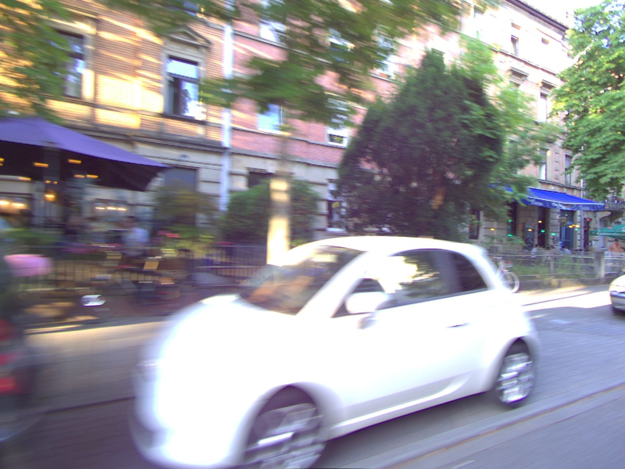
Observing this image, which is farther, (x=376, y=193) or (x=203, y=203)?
(x=376, y=193)

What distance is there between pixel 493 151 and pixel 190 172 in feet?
33.0

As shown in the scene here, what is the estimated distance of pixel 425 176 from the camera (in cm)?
1039

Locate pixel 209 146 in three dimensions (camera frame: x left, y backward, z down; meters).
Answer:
(3.67, -14.03, -3.03)

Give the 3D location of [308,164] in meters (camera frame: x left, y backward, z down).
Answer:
(0.18, -16.26, -2.82)

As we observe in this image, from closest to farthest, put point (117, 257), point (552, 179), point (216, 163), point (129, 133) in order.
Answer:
point (117, 257) < point (129, 133) < point (216, 163) < point (552, 179)

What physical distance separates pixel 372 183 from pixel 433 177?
1770mm

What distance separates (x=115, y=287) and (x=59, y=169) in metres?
4.18

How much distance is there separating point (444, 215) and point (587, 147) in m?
10.1

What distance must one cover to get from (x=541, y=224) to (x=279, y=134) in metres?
25.0

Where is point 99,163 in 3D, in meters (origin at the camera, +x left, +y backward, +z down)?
(5.74, -10.69, -1.84)

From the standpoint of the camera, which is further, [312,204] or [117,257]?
[312,204]

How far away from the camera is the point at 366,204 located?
36.0ft

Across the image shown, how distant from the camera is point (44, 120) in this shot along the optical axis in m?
8.49

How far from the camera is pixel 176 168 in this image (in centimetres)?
1383

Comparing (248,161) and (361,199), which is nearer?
(361,199)

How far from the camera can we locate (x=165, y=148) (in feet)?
44.2

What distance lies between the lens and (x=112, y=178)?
11313mm

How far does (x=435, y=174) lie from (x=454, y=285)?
23.9ft

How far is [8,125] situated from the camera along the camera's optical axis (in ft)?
24.7

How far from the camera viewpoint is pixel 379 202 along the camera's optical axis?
34.8 ft

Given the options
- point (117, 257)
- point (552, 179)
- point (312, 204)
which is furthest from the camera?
point (552, 179)

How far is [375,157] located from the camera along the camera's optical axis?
1072 cm
